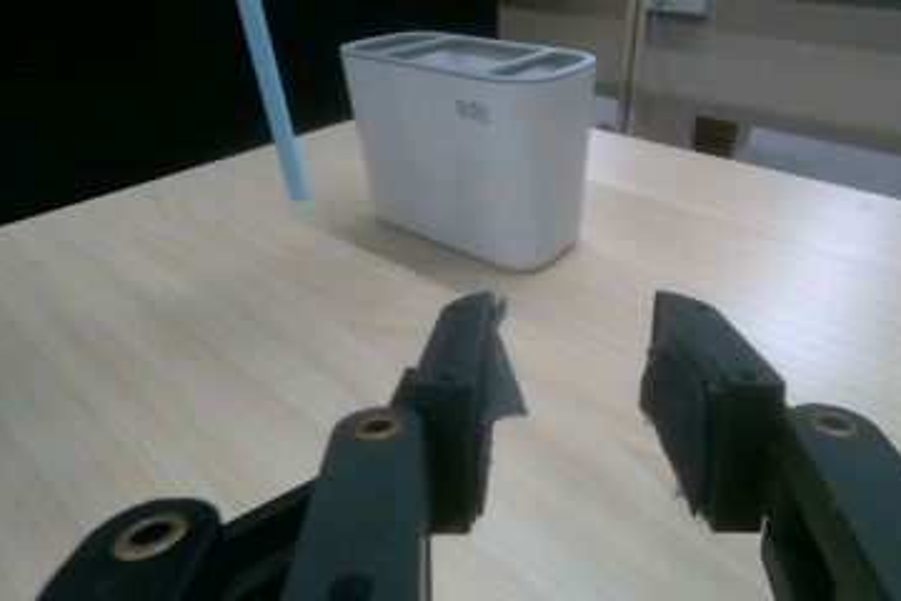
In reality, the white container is 142 millimetres wide.
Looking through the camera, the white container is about 275 millimetres away.
